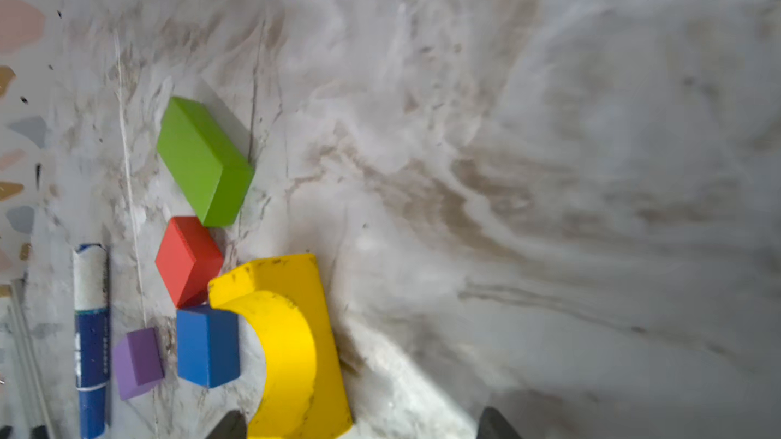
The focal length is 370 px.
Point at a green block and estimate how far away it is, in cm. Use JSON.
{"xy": [211, 171], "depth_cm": 15.5}
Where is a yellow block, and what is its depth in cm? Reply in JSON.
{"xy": [273, 289], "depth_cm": 11.7}
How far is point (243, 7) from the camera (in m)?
0.17
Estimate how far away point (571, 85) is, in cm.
8.6
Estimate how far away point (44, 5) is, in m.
0.39
